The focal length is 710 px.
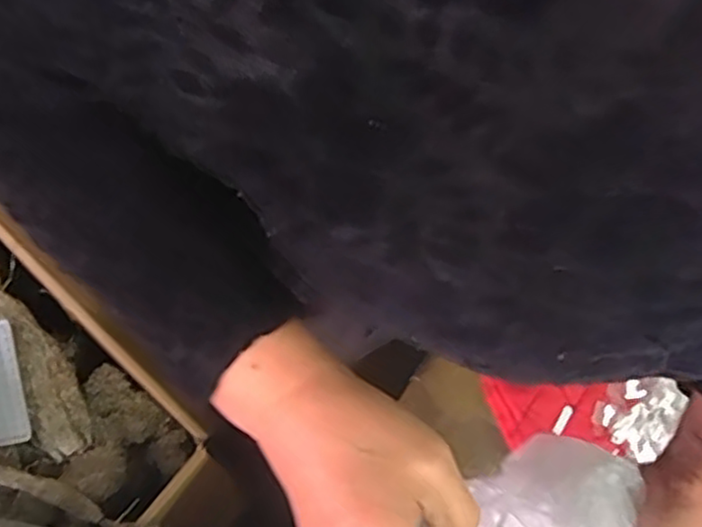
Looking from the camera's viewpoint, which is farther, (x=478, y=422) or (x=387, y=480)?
(x=478, y=422)

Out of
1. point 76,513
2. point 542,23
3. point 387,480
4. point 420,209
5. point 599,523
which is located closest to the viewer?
point 542,23

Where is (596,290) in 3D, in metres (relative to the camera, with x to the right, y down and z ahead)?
(0.071, 0.010, 0.227)

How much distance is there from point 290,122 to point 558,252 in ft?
0.279

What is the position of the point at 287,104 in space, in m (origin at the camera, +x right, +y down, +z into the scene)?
(-0.018, -0.042, 0.198)

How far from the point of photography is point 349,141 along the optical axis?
0.202 meters

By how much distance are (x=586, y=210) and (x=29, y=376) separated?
0.657 metres

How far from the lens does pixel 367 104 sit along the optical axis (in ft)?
0.649

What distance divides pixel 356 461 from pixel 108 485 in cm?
50.3

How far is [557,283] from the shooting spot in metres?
0.224

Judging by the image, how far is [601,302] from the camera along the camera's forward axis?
0.755 ft

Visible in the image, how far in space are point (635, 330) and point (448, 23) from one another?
4.48 inches

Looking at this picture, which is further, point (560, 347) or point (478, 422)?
point (478, 422)

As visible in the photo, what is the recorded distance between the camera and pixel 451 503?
0.947 feet

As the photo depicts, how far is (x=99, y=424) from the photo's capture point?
741mm

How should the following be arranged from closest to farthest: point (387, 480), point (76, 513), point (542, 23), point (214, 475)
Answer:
1. point (542, 23)
2. point (387, 480)
3. point (76, 513)
4. point (214, 475)

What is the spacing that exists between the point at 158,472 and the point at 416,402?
34.5 cm

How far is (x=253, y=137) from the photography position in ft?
0.671

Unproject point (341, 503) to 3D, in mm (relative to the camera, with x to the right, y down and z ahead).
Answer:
(-4, 93, 270)

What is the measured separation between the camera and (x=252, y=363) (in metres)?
0.293

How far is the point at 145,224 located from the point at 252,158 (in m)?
0.123

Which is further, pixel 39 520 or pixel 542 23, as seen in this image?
pixel 39 520

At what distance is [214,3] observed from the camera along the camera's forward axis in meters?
0.186
